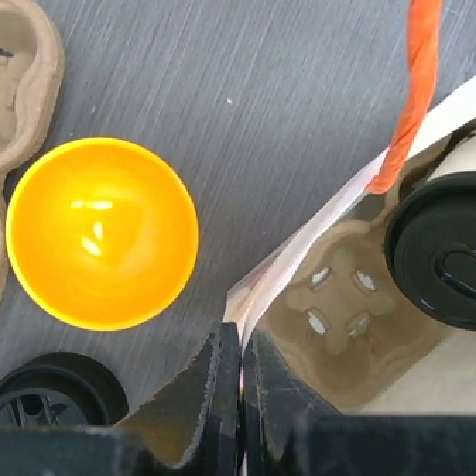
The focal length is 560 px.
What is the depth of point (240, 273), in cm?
38.5
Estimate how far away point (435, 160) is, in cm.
33.9
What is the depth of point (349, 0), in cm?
36.8
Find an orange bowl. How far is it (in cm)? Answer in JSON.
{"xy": [100, 228], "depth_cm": 35.3}
